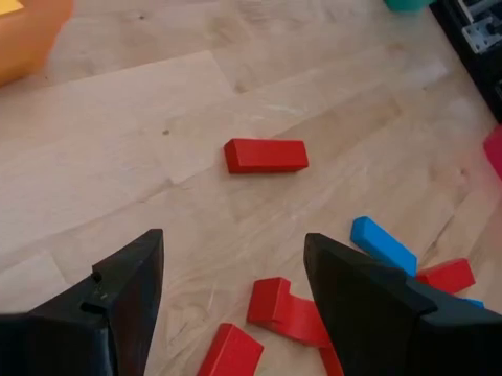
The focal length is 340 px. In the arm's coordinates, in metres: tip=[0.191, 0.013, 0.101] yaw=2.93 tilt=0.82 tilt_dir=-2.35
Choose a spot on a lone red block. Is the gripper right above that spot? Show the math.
Lone red block: at (266, 156)
Where the gripper would land: (125, 275)
Offset right in the image ≈ 0.104 m
Offset up in the image ≈ 0.097 m
Image right, in the arm's axes = (cos(yaw), sin(yaw)) = (cos(2.93), sin(2.93)) = (-0.978, 0.210)
Image up, in the arm's axes = (-sin(yaw), cos(yaw)) = (-0.210, -0.978)
Move = offset right · image right + offset up · image up = 0.104 · (-0.978, 0.210) + 0.097 · (-0.210, -0.978) = (-0.122, -0.073) m
Goal = tip + move = (0.191, 0.013) + (-0.122, -0.073) = (0.069, -0.060) m
Length of the move = √((-0.122)² + (-0.073)²) = 0.142 m
Lined up (within 0.02 m)? 0.142 ≥ 0.02, so no
